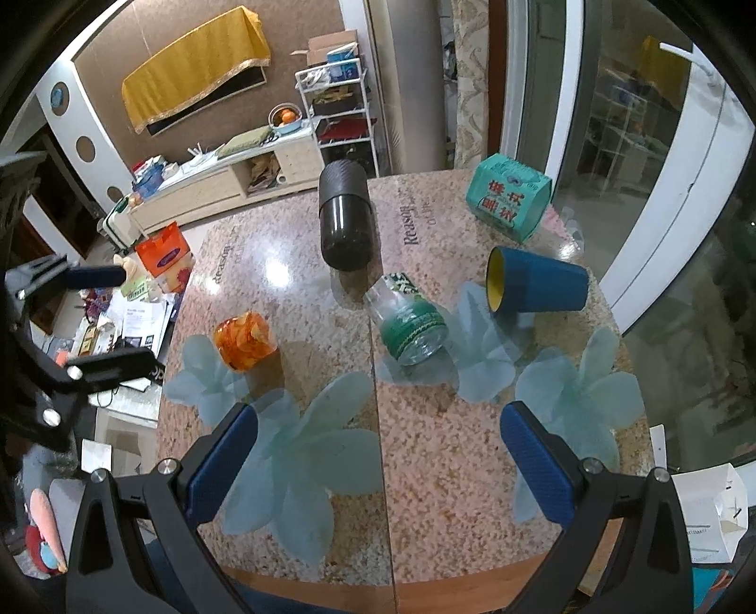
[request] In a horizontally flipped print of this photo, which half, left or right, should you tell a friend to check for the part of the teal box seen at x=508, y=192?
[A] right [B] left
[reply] [B] left
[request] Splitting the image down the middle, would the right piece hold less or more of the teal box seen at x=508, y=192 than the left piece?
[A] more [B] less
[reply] [A] more
